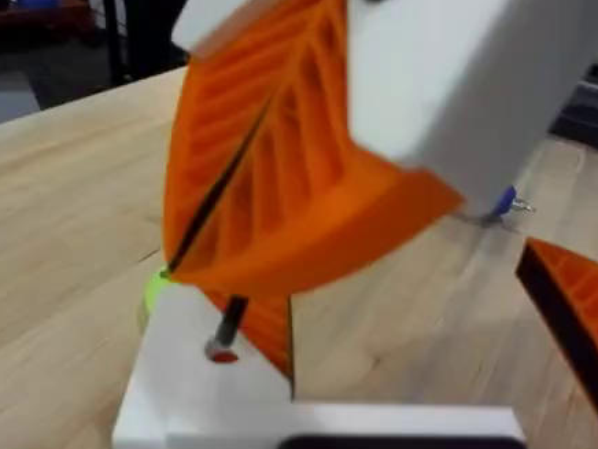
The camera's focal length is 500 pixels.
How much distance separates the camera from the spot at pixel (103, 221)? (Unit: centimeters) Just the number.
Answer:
45.3
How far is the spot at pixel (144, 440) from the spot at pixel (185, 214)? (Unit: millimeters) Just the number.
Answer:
40
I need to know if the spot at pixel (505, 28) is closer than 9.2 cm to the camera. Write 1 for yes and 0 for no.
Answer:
1
